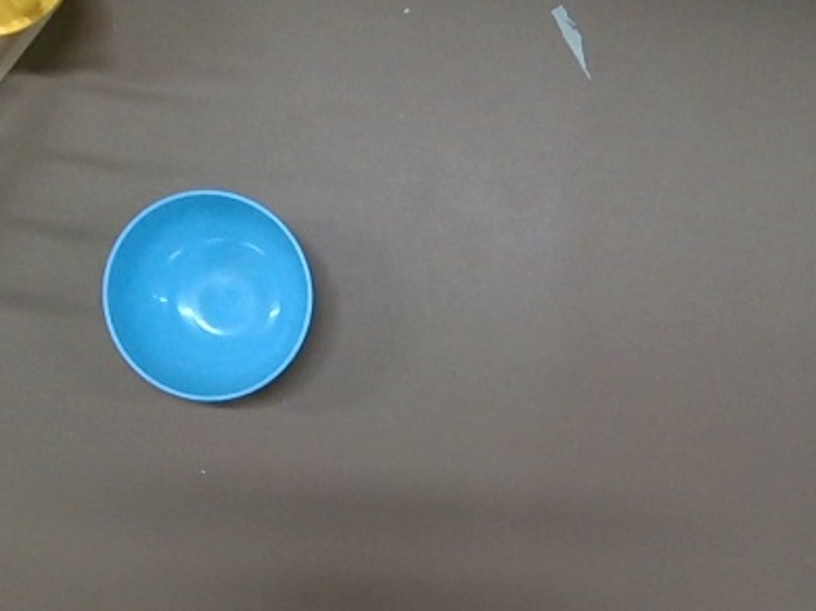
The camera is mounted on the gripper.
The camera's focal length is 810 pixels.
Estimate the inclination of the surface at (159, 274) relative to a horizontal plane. 33°
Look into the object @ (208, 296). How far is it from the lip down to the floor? 3.2 cm
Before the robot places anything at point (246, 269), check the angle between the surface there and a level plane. 11°
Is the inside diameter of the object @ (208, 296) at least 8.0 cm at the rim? yes
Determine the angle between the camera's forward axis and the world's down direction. 2°
